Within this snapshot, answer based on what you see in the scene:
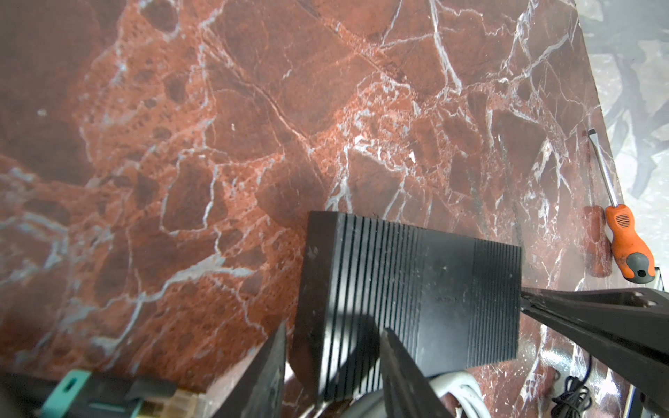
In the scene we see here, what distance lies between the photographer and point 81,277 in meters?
0.075

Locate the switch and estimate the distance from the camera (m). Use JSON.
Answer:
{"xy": [427, 289], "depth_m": 0.108}

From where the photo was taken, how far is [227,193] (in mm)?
96

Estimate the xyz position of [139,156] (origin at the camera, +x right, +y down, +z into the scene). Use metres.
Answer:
(-0.069, -0.017, 0.083)

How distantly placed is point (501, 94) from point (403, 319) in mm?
198

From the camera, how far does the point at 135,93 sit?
0.273 feet

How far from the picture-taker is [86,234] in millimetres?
76

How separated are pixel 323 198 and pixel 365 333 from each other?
0.059 meters

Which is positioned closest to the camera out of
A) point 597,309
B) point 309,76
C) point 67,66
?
point 67,66

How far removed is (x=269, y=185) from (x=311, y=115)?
39 millimetres

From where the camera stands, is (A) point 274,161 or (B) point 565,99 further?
(B) point 565,99

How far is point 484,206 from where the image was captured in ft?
0.595

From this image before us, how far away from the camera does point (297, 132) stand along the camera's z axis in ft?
0.365

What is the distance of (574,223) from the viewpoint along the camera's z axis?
0.852 ft

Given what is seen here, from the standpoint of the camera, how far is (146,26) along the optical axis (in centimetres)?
8.5

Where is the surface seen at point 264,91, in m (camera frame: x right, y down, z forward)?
(-0.030, -0.049, 0.105)

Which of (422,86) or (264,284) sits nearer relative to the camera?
(264,284)

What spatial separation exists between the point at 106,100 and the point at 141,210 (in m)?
0.036
